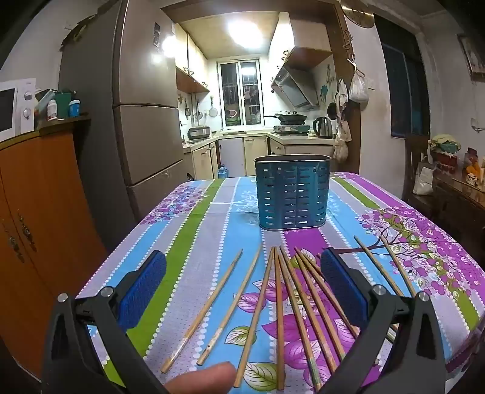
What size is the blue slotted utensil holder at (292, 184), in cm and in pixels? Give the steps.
True size ≈ 14.1 cm
Opposite edges: (257, 194), (328, 188)
Apparent size = √((328 - 257)² + (194 - 188)²) = 71 px
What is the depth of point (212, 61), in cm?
269.7
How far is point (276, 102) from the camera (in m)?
2.98
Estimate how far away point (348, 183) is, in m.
0.59
